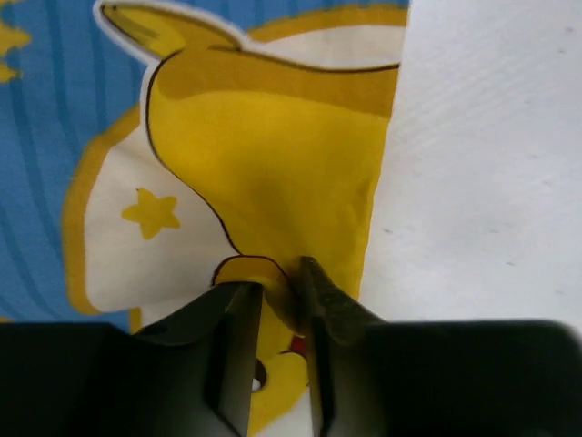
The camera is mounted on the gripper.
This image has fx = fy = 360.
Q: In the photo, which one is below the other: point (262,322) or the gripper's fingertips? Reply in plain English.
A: In the photo, point (262,322) is below the gripper's fingertips.
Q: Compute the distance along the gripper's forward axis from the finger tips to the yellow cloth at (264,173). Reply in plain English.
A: 1.2 cm along the approach axis.
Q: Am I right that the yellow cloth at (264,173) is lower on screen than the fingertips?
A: No.
